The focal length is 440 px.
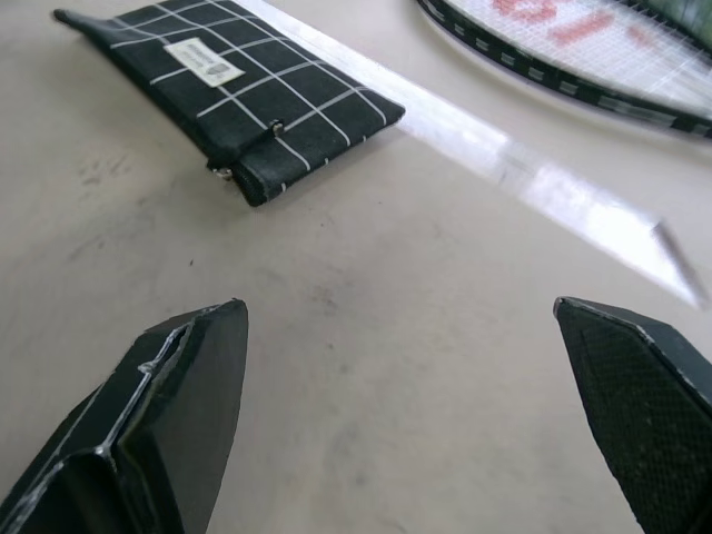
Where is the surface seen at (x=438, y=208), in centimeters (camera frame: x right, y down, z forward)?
(4.5, -3.0, 22.4)

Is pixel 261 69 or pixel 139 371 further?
pixel 261 69

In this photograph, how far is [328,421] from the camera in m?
0.150

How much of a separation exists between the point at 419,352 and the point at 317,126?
124 millimetres

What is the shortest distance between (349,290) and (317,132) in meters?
0.086

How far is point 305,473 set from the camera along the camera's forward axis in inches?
5.43

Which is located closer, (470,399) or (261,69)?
(470,399)

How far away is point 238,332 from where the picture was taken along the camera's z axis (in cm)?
9.3

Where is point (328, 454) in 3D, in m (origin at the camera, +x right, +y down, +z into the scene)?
(-0.007, 0.061, 0.143)

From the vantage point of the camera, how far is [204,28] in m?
0.271

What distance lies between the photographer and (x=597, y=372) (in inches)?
3.29

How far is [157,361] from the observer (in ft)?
0.221

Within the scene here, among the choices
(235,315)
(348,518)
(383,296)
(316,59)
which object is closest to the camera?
(235,315)

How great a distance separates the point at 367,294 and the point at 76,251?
120 millimetres

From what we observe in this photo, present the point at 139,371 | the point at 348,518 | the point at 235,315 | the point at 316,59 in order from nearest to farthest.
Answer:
1. the point at 139,371
2. the point at 235,315
3. the point at 348,518
4. the point at 316,59

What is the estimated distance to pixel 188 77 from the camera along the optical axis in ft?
0.768

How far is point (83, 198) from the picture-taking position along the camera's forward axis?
7.70 inches

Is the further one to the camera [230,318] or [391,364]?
[391,364]

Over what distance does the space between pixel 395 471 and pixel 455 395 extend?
3.5 cm

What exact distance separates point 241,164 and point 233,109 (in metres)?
0.042

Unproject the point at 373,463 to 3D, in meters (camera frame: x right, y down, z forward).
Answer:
(0.007, 0.065, 0.145)

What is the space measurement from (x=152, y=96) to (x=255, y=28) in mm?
91

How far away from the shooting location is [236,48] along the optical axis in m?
0.260
